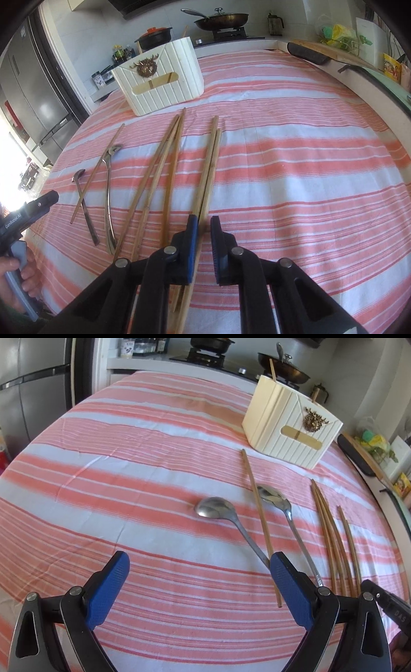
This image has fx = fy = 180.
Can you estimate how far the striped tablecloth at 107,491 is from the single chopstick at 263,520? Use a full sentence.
From the single chopstick at 263,520 to the striped tablecloth at 107,491 it is 17.0 cm.
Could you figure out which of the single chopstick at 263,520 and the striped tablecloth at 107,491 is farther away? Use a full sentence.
In this photo, of the single chopstick at 263,520 and the striped tablecloth at 107,491, the more distant one is the single chopstick.
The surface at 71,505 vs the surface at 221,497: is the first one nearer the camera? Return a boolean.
true
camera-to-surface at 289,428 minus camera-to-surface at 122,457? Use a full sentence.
How much farther the surface at 289,428 is than the surface at 122,457 from the camera: 5.7 cm.
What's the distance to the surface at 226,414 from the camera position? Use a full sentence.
The range from the camera to the surface at 226,414 is 36.8 cm.
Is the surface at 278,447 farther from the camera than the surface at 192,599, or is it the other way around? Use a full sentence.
Measured from the camera, the farther of the surface at 278,447 and the surface at 192,599 is the surface at 278,447.
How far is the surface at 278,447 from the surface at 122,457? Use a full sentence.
The distance from the surface at 278,447 to the surface at 122,457 is 25.0 cm.
